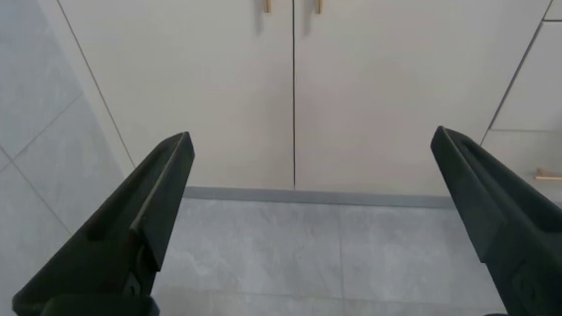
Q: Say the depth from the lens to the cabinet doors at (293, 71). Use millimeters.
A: ~602 millimeters
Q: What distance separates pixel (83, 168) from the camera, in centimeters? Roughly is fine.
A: ~68 centimeters
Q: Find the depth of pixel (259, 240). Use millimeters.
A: ~851 millimeters
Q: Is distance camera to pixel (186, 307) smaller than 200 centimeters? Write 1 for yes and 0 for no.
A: 1
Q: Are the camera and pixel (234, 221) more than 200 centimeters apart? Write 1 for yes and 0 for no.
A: 0
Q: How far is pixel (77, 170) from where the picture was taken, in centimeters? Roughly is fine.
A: ~67 centimeters
